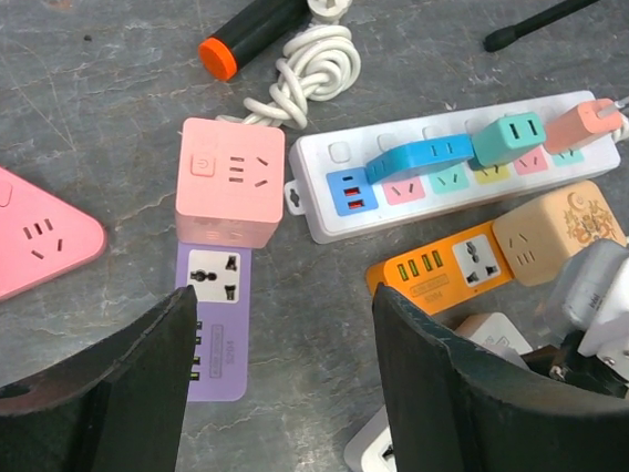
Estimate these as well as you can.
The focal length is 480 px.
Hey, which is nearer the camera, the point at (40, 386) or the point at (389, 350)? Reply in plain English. Going with the point at (40, 386).
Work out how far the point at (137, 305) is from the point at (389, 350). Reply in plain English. Approximately 24.0 cm.
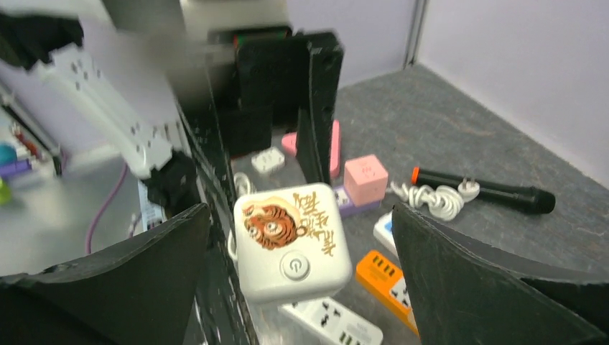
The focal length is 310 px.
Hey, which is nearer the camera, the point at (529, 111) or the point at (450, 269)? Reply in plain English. Going with the point at (450, 269).
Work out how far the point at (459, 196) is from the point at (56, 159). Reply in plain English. Approximately 86.1 cm.
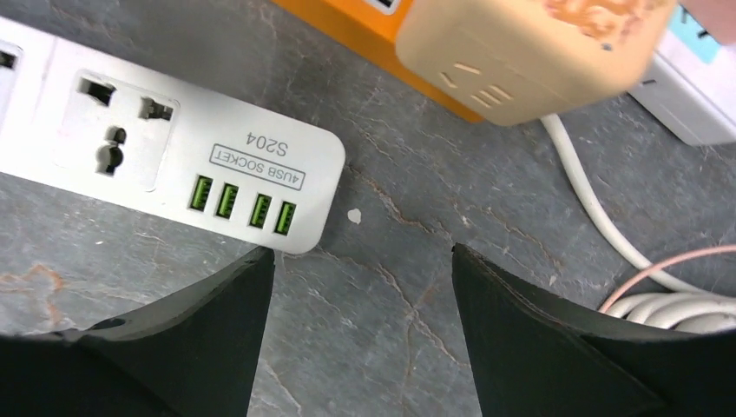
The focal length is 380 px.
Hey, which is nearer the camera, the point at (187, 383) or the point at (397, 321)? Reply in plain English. Going with the point at (187, 383).
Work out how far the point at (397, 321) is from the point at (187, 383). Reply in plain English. Approximately 12.0 cm.
